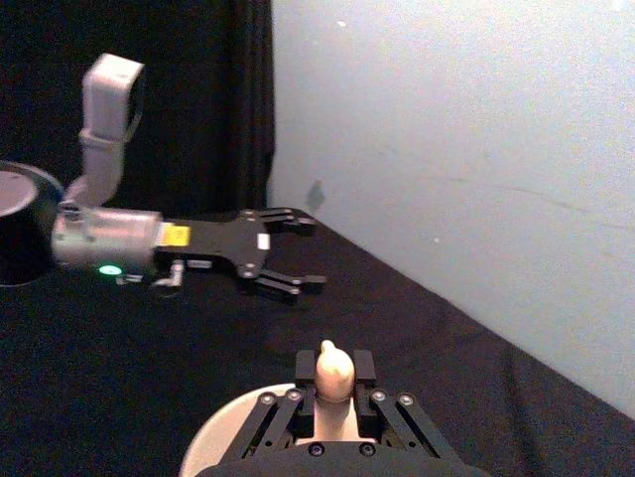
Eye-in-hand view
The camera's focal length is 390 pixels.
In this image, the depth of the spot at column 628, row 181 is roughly 0.350m.
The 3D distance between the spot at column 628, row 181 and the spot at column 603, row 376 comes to 0.196m.
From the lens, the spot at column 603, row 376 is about 0.392m away.
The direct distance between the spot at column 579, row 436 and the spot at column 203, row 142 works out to 0.880m.
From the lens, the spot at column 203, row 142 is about 0.940m away.
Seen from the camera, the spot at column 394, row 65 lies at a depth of 0.576m.
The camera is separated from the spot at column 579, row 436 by 0.344m.
